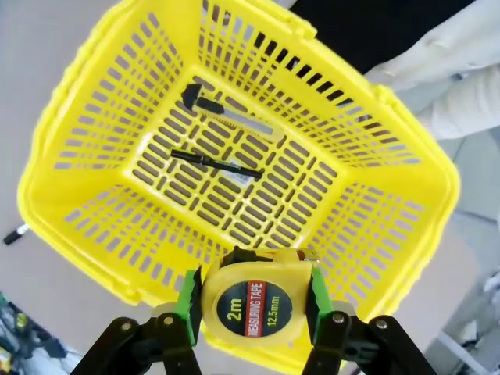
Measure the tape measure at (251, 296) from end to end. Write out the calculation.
Actual size ≈ 5.4 cm
Edge pixels: (201, 296), (306, 298)
Apparent size = √((306 − 201)² + (298 − 296)²) = 105 px
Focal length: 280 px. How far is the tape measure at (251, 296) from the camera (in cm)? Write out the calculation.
Depth = focal length × actual size ÷ apparent size = 280 × 5.4 ÷ 105 = 14.4 cm
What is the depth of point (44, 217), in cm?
19.6
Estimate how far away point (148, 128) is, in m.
0.360
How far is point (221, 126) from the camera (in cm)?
37.6
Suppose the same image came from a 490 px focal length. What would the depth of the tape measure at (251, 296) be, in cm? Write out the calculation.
Depth = focal length × actual size ÷ apparent size = 490 × 5.4 ÷ 105 = 25.2 cm
